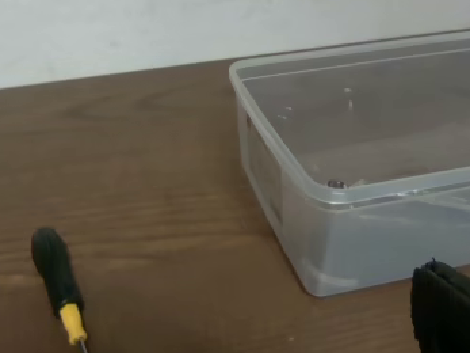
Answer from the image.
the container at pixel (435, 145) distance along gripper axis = 12 inches
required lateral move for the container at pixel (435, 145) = right
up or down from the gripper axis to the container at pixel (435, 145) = down
